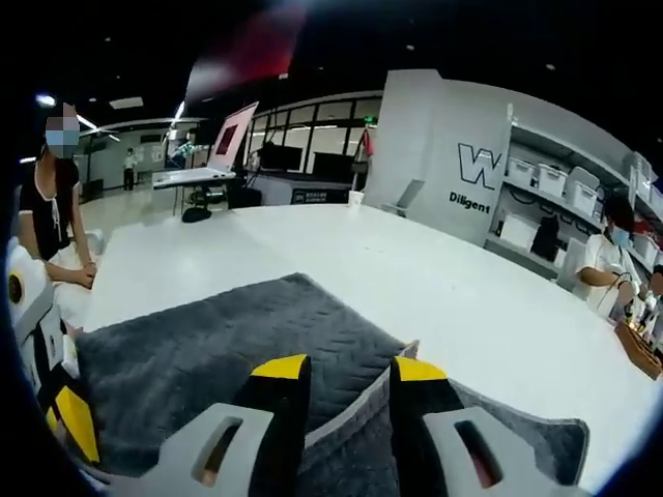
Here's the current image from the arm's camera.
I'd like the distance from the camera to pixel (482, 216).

Depth: 2.14 meters.

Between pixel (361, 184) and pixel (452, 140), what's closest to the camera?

It's pixel (452, 140).

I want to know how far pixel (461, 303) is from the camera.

Around 0.36 meters.

